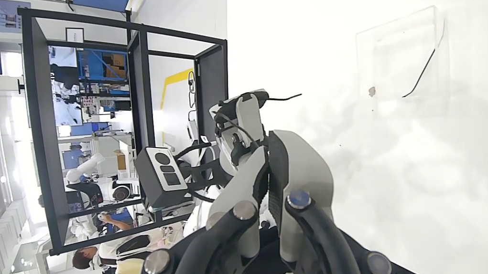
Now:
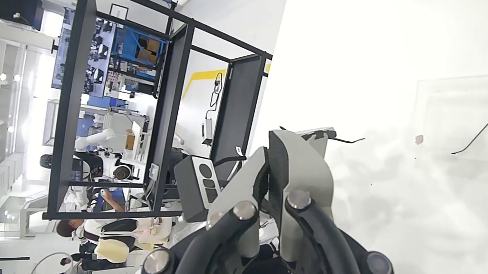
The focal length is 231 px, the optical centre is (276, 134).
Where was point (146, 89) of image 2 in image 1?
[124, 106]
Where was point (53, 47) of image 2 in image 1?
[20, 87]
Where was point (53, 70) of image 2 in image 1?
[26, 110]
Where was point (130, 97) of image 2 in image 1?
[111, 117]
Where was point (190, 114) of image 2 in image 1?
[173, 120]
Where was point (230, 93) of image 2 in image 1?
[203, 90]
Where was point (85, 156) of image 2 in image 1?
[81, 186]
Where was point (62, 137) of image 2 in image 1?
[46, 173]
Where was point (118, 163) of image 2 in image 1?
[115, 184]
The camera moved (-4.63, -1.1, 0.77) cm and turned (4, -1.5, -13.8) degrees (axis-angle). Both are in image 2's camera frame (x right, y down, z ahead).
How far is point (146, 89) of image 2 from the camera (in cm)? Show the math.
Same point in image 1: (124, 106)
Lens distortion: small
Without the rotation = (124, 106) rotated by (-4, 1.5, 13.8) degrees = (143, 89)
Disparity in x = 143 - 146 = -3 px, too small to triangulate
Depth by eye: about 438.9 cm
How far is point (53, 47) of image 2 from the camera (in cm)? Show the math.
Same point in image 1: (20, 87)
Lens distortion: too large to triangulate
Depth by eye: about 381.3 cm
